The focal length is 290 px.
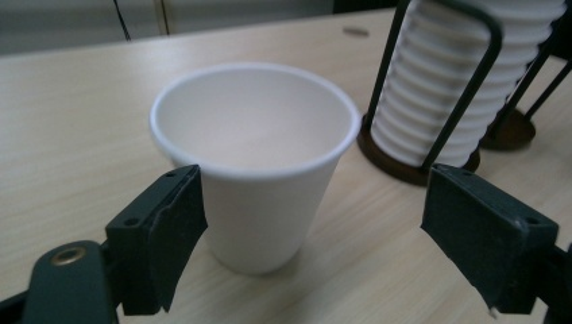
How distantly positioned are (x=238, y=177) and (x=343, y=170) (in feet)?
0.50

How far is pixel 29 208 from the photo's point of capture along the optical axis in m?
0.18

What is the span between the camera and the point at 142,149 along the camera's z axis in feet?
0.77

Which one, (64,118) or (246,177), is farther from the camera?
(64,118)

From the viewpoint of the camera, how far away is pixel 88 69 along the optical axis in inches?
12.47

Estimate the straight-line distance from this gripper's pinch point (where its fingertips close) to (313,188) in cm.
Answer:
0.5

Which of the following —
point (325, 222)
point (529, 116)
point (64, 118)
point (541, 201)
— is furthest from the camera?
point (529, 116)

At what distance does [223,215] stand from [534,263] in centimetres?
9.7

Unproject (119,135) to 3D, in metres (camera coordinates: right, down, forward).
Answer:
(-0.139, -0.022, 0.243)

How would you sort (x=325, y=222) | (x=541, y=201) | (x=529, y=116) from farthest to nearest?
(x=529, y=116)
(x=541, y=201)
(x=325, y=222)

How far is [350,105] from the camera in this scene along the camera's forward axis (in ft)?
0.43

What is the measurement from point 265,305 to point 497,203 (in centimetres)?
12.5

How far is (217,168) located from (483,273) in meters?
0.07

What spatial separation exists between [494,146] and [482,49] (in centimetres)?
14.3

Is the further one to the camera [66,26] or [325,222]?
[66,26]

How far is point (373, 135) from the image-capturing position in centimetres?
25.2

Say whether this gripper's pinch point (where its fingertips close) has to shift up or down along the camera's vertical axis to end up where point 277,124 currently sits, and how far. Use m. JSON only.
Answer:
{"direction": "up", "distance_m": 0.028}

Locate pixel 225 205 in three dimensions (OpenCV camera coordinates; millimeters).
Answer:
(-23, 17, 113)

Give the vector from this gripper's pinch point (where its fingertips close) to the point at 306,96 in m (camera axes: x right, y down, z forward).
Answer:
(0.001, -0.040, 0.038)

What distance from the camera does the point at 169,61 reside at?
1.161 feet

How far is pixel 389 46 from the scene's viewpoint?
210 millimetres

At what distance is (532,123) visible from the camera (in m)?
0.30

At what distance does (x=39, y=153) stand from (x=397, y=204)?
10.73 inches

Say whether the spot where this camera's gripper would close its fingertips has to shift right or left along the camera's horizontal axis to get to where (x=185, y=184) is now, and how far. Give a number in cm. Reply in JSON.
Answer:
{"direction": "left", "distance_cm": 3.7}

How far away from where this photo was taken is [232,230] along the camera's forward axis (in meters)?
0.13

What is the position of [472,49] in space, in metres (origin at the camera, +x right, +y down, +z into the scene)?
(0.110, -0.065, 0.169)

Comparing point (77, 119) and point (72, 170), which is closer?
point (72, 170)
